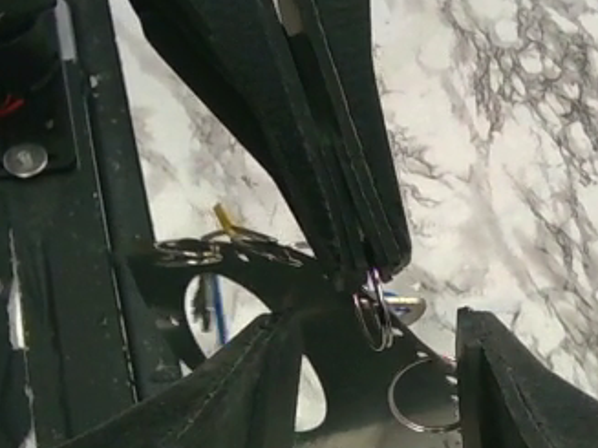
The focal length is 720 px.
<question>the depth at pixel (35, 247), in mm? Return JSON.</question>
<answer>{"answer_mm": 535}</answer>
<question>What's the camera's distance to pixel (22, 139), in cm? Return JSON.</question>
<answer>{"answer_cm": 57}</answer>
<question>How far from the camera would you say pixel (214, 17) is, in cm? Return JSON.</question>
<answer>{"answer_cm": 11}</answer>
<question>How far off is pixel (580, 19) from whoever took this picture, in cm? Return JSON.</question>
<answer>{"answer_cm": 68}</answer>
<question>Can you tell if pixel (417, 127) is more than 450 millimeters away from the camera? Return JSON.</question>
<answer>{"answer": true}</answer>
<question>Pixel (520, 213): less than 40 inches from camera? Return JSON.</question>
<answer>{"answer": true}</answer>
